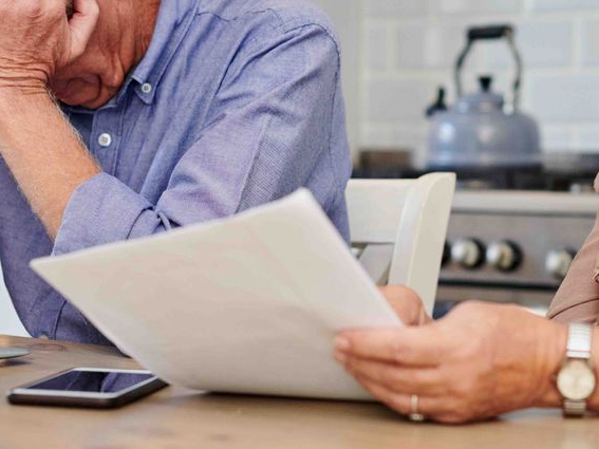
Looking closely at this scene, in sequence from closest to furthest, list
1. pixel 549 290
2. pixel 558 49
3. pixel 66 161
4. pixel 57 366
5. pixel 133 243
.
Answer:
pixel 133 243, pixel 57 366, pixel 66 161, pixel 549 290, pixel 558 49

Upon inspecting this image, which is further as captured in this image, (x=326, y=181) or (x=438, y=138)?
(x=438, y=138)

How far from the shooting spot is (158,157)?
67.4 inches

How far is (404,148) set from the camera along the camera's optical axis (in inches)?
143

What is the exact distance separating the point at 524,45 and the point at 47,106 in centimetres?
205

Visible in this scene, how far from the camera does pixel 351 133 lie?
3658mm

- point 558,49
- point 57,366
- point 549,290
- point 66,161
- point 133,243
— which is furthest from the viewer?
point 558,49

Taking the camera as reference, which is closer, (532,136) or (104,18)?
(104,18)

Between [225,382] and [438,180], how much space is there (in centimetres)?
53

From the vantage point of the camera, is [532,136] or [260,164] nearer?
[260,164]

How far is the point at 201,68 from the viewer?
173 cm

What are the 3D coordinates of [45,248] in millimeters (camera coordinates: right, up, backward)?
(-304, -29, -1800)

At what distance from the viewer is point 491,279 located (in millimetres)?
2890

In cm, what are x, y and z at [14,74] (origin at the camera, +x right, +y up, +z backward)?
(-31, 16, -161)

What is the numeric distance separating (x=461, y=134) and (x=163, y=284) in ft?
7.03

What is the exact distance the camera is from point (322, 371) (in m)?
1.07

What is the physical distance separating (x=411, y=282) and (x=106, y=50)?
464 mm

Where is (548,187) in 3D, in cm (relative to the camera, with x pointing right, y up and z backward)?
(49, 7, -290)

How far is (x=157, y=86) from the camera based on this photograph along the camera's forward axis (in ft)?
5.74

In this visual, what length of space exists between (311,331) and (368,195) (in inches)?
24.9

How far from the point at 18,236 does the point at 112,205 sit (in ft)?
1.18

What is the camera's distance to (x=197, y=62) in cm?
174

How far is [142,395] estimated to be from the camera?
114cm
